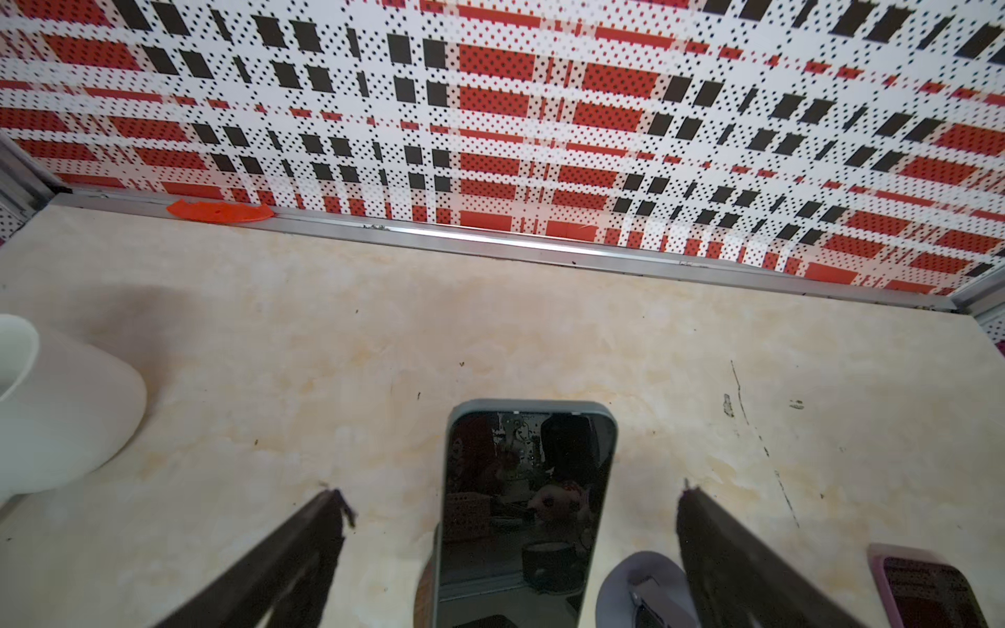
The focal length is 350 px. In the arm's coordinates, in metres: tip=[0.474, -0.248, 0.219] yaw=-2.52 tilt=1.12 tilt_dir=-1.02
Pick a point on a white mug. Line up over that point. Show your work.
White mug: pixel (92, 384)
Going straight down, the gripper lands at: (487, 540)
Gap right in the image ≈ -0.268 m
Gap up in the image ≈ 0.091 m
Image right, in the arm's axes = (cos(yaw), sin(yaw)) = (cos(-2.52), sin(-2.52)) = (-0.813, -0.582)
Image up, in the arm's axes = (-sin(yaw), cos(yaw)) = (0.582, -0.813)
Move = gap right × image right + gap up × image up = -0.268 × (-0.813, -0.582) + 0.091 × (0.582, -0.813) = (0.271, 0.082) m
New position = tip + move = (0.474, -0.248) + (0.271, 0.082) = (0.745, -0.166) m
Distance to move = √(0.271² + 0.082²) = 0.283 m
Lined up before moving (within 0.02 m)? 0.283 ≥ 0.02, so no
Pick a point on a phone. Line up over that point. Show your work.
Phone: pixel (528, 452)
Going straight down, the gripper lands at: (487, 540)
Gap right in the image ≈ 0.013 m
Gap up in the image ≈ 0.025 m
Image right, in the arm's axes = (cos(yaw), sin(yaw)) = (cos(-2.52), sin(-2.52)) = (-0.813, -0.582)
Image up, in the arm's axes = (-sin(yaw), cos(yaw)) = (0.582, -0.813)
Move = gap right × image right + gap up × image up = 0.013 × (-0.813, -0.582) + 0.025 × (0.582, -0.813) = (0.004, -0.028) m
New position = tip + move = (0.474, -0.248) + (0.004, -0.028) = (0.478, -0.276) m
Distance to move = √(0.004² + (-0.028)²) = 0.028 m
Lined up before moving (within 0.02 m)? 0.028 ≥ 0.02, so no
